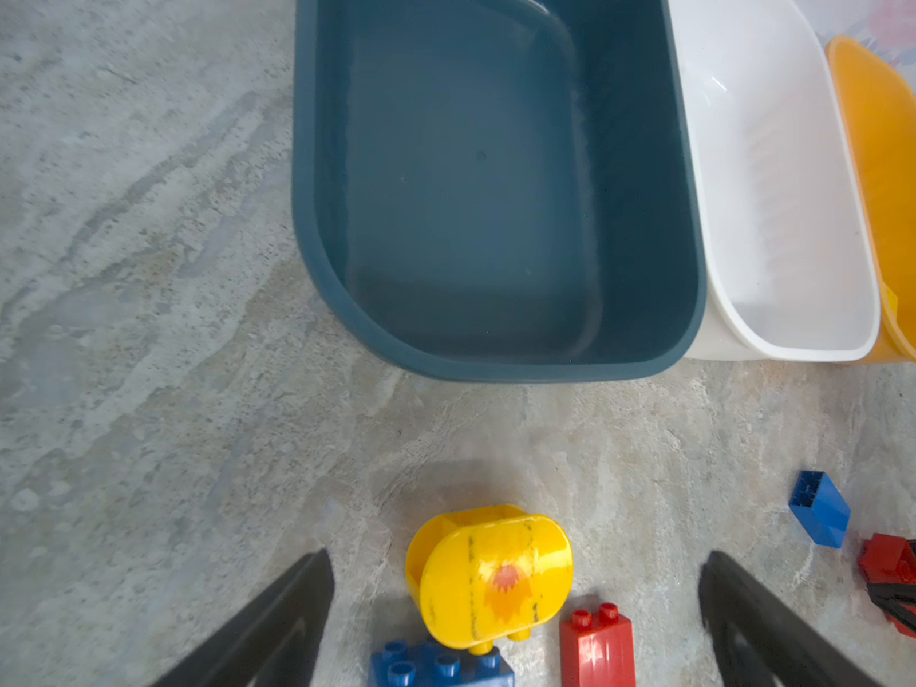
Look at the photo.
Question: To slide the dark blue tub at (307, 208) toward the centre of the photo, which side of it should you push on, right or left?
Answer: left

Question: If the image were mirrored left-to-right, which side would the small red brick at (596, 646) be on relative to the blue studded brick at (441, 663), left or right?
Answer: left

